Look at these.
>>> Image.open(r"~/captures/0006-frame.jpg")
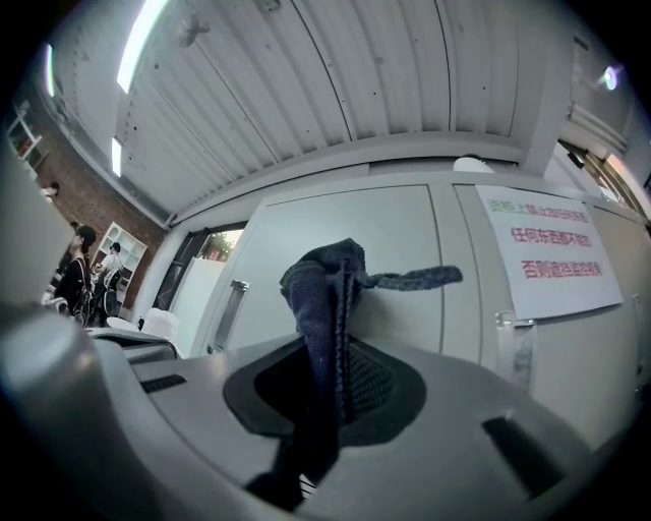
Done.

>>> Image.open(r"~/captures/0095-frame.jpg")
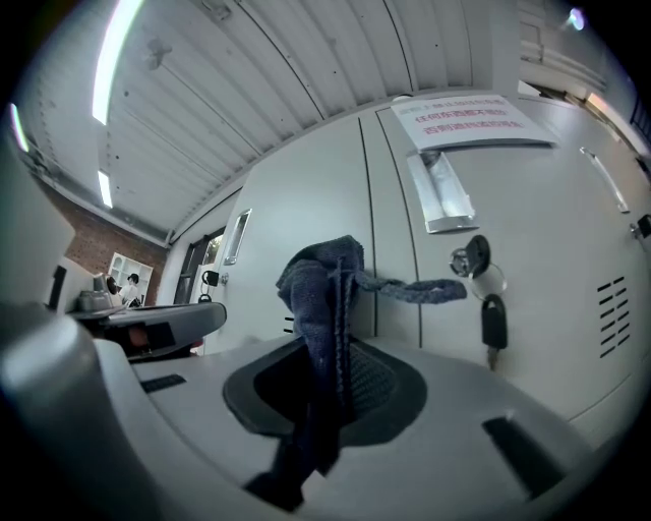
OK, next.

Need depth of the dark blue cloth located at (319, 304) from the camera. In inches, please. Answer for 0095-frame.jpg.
3.5 in
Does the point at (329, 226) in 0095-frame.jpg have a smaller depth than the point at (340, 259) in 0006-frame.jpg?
no
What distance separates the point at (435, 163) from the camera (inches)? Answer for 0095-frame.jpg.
4.8 in
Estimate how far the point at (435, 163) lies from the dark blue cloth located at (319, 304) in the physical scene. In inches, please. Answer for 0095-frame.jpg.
6.7 in
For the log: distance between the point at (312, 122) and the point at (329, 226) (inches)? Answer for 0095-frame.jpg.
55.2 in
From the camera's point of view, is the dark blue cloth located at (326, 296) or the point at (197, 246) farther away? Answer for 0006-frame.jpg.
the point at (197, 246)
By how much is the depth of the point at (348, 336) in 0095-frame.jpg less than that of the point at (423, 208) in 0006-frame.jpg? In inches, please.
2.3 in
